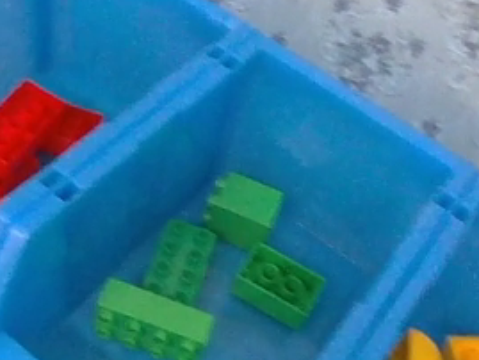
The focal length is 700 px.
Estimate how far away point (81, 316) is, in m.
0.413
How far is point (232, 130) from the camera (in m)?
0.441
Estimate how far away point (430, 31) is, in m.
0.410
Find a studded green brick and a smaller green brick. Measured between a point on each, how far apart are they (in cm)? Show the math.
Studded green brick: pixel (164, 327), depth: about 38.5 cm
Smaller green brick: pixel (282, 289), depth: about 42.1 cm
Offset in the image plane: about 7.2 cm
Depth offset = 42.1 - 38.5 = 3.6 cm
Straight-line distance = sqrt(offset in the image plane^2 + depth offset^2) = sqrt(7.2^2 + 3.6^2) = 8.0 cm
